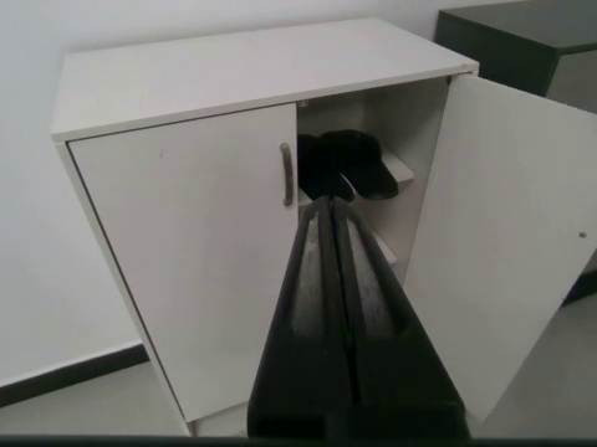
sensor-to-point at (x=49, y=123) distance	63.1 centimeters
sensor-to-point at (x=112, y=70) distance	51.0 centimeters
sensor-to-point at (x=234, y=200) distance	50.2 centimeters
sensor-to-point at (x=205, y=426) distance	85.9 centimeters
sensor-to-point at (x=342, y=57) distance	52.7 centimeters
sensor-to-point at (x=49, y=314) distance	84.7 centimeters
range to the point at (x=142, y=318)	55.7 centimeters
